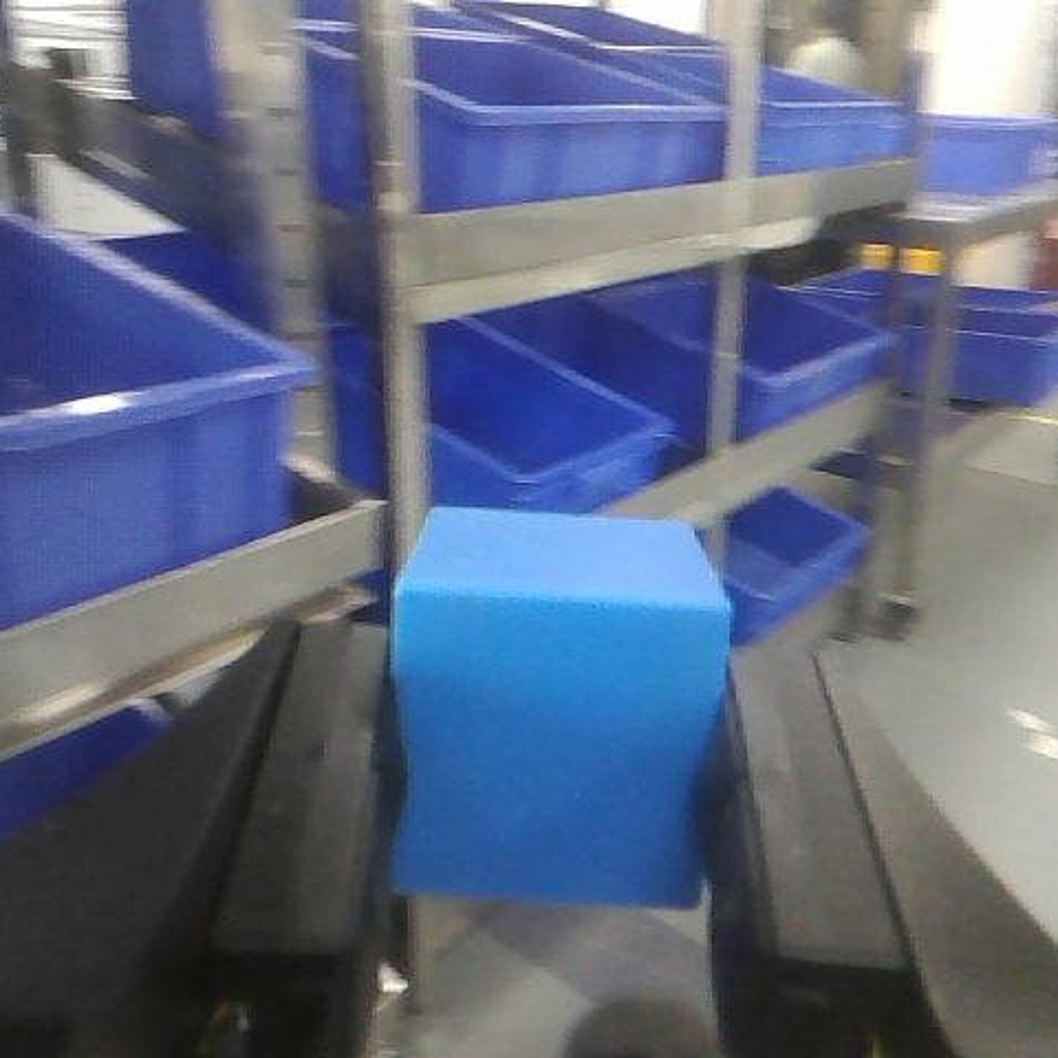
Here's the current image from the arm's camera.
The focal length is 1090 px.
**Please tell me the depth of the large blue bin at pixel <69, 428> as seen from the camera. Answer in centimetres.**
68.7 centimetres

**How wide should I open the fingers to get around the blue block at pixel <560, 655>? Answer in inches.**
1.2 inches

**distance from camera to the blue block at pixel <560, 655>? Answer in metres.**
0.104 metres

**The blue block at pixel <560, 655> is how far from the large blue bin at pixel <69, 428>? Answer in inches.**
25.7 inches

